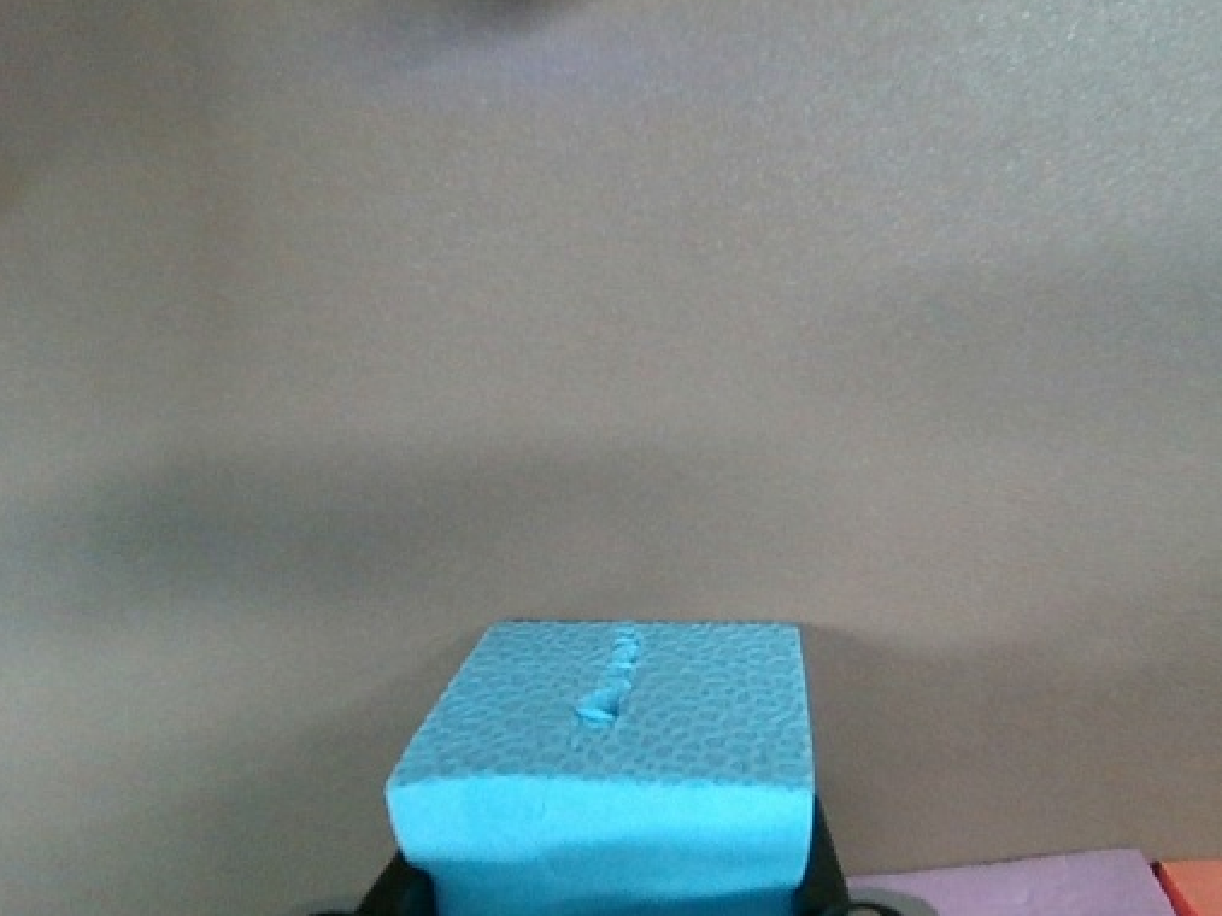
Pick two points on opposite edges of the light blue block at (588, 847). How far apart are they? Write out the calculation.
True size: about 5.5 cm
Endpoints: (401, 847), (806, 847)
Size in pixels = 806 - 401 = 405 px
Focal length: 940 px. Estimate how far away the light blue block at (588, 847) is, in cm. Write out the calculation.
Distance from the camera = focal length * true size / size in pixels = 940 * 5.5 / 405 = 12.8 cm
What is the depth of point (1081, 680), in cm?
17.5
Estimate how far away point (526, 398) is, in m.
0.17
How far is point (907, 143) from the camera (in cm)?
15.7
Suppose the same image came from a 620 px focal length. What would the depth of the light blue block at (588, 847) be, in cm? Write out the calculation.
Distance from the camera = focal length * true size / size in pixels = 620 * 5.5 / 405 = 8.4 cm
